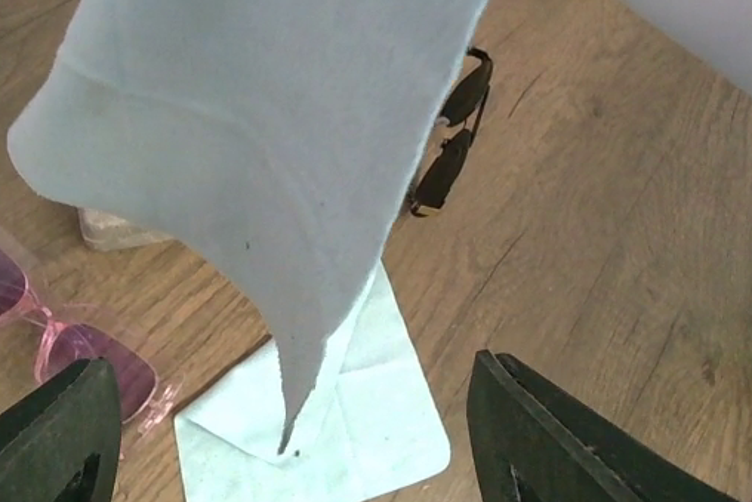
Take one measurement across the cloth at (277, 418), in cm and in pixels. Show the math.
Physical span ≈ 13.8 cm
Edges: (180, 455), (419, 366)
Span in pixels = √((419 - 180)² + (455 - 366)²) = 255 px
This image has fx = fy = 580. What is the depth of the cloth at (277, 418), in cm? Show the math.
Distance = focal length · physical span / span in pixels = 580 · 13.8 / 255 = 31.4 cm
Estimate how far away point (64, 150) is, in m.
0.122
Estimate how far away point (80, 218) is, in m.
0.299
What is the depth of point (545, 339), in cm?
36.0
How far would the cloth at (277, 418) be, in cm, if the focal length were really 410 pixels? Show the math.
Distance = focal length · physical span / span in pixels = 410 · 13.8 / 255 = 22.2 cm
